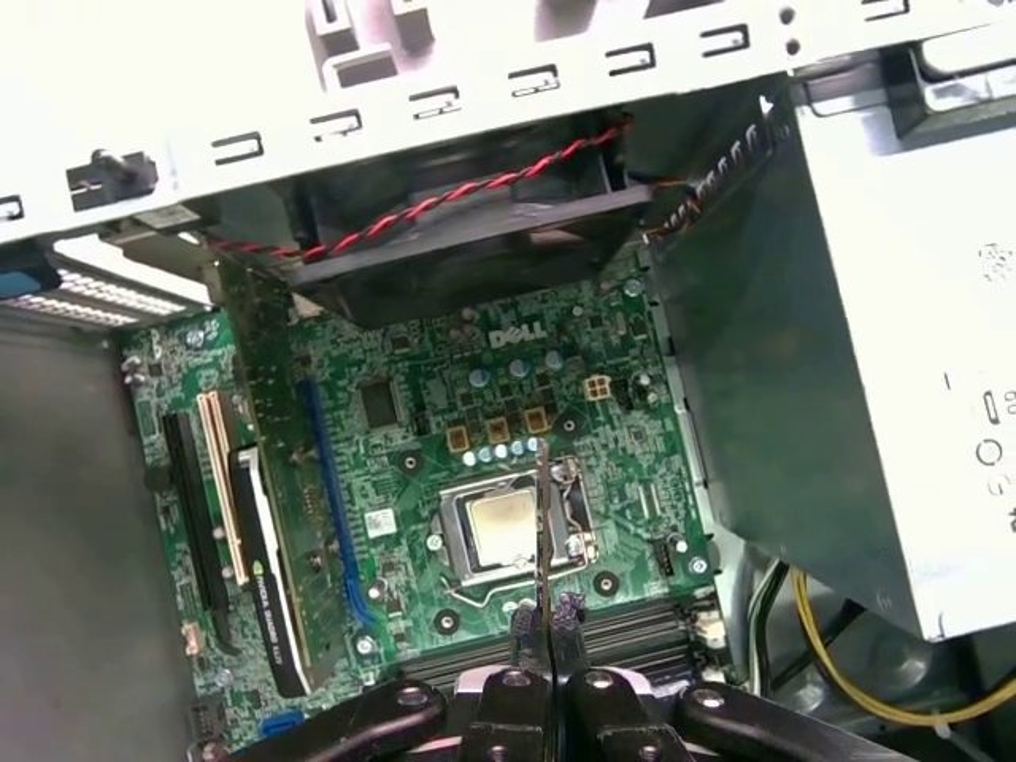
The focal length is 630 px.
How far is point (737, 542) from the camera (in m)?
0.301
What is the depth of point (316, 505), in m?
0.258
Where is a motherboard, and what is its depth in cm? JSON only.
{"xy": [343, 475], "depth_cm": 28.9}
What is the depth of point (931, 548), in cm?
15.0
